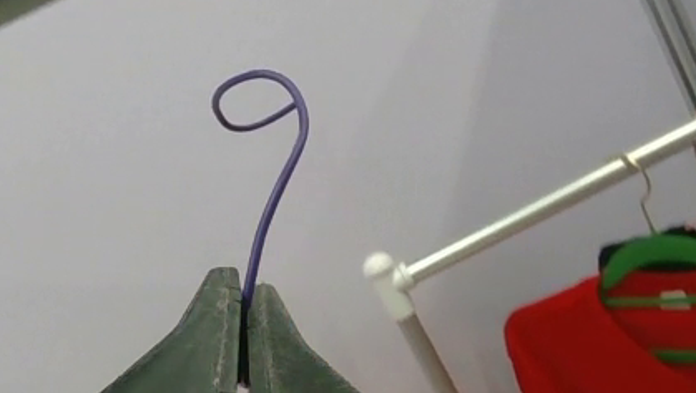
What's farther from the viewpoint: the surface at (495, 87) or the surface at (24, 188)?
surface at (495, 87)
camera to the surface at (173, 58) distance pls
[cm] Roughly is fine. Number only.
75
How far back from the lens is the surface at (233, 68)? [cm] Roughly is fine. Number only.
78
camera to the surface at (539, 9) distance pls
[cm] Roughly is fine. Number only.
95
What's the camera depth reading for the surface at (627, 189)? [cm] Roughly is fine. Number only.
101
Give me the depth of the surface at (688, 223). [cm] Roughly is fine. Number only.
106
